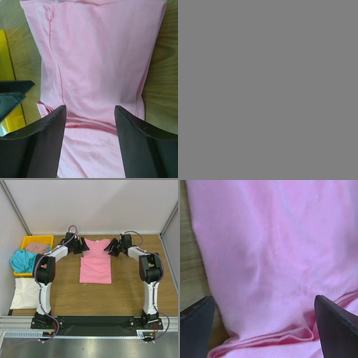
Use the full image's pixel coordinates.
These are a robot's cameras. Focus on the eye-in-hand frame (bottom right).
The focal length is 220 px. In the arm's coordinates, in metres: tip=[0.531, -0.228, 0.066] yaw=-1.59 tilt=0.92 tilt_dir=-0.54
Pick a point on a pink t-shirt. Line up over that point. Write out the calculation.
Pink t-shirt: pixel (281, 241)
Where the gripper would land: (239, 290)
Offset right in the picture ≈ 0.046 m
Offset up in the picture ≈ 0.041 m
Picture right, in the arm's axes = (cos(yaw), sin(yaw)) = (cos(-1.59), sin(-1.59)) = (-0.019, -1.000)
Picture up, in the arm's axes = (-sin(yaw), cos(yaw)) = (1.000, -0.019)
Move = offset right * picture right + offset up * picture up = 0.046 * (-0.019, -1.000) + 0.041 * (1.000, -0.019) = (0.040, -0.047) m
Goal = tip + move = (0.531, -0.228) + (0.040, -0.047) = (0.571, -0.275) m
Length of the move = sqrt(0.040^2 + (-0.047)^2) = 0.062 m
Already lined up (within 0.02 m)? 0.062 >= 0.02, so no
